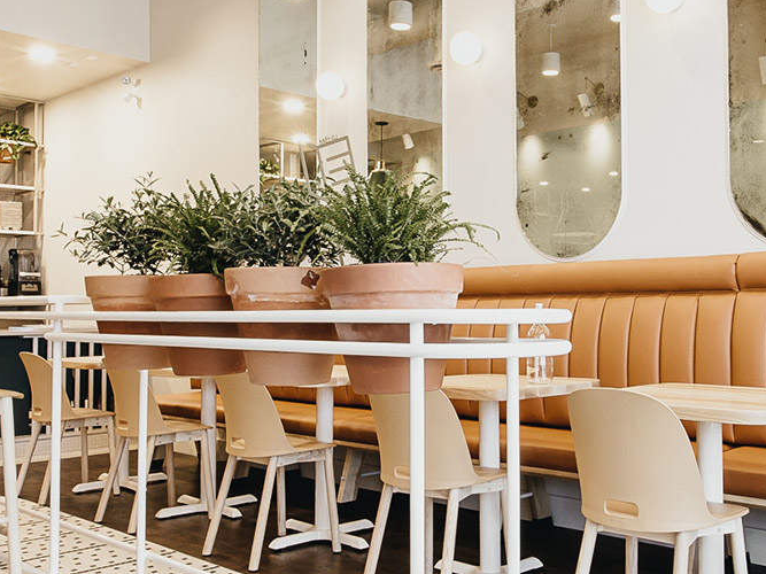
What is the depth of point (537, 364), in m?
3.696
